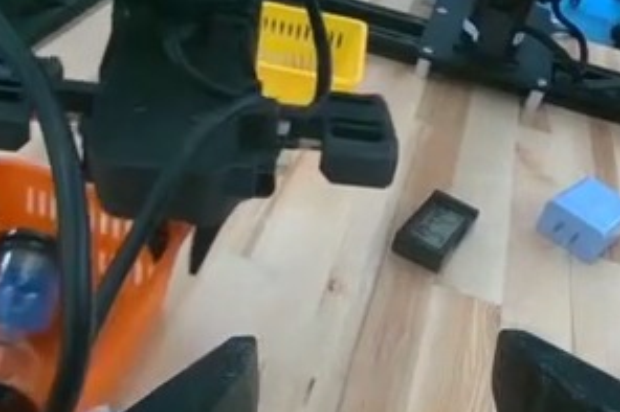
> In the camera's view, should the gripper head left or right to get from the black timer to the blue block near 585,218?
Right
> If the blue block near 585,218 and the black timer were both pushed leftward across the camera's view, which of the black timer or the blue block near 585,218 would be in the lead?
The black timer
